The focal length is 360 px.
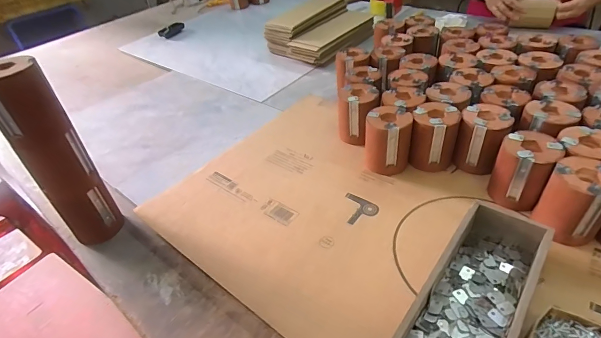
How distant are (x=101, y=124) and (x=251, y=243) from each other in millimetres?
588

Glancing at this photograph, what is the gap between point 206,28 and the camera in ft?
4.676

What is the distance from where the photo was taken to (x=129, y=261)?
22.53 inches

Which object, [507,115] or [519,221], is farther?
[507,115]

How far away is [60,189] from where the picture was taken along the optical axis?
55.6 centimetres

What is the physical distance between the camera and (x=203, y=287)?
1.709 ft

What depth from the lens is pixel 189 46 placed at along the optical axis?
1.267 m

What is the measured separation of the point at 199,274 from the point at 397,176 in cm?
37.7

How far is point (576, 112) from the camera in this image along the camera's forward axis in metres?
0.576

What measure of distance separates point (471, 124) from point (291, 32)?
0.625m

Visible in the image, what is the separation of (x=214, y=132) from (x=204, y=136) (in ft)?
0.078

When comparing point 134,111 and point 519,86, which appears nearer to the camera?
point 519,86

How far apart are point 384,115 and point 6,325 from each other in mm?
891

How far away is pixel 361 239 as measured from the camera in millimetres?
548

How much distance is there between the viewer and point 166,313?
1.625 feet

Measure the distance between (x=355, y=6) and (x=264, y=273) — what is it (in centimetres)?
120.3

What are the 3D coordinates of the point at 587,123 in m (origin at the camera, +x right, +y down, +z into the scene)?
(0.443, -0.070, 0.549)

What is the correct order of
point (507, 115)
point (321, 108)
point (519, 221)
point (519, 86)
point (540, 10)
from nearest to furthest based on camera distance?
point (519, 221) < point (507, 115) < point (519, 86) < point (321, 108) < point (540, 10)

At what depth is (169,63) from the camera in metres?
1.173

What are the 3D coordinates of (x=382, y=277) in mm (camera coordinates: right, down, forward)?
(113, 150, 492)

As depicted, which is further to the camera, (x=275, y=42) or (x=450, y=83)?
(x=275, y=42)

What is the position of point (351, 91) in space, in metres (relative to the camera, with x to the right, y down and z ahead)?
(0.099, -0.152, 0.698)

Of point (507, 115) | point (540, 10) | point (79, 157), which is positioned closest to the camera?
point (79, 157)
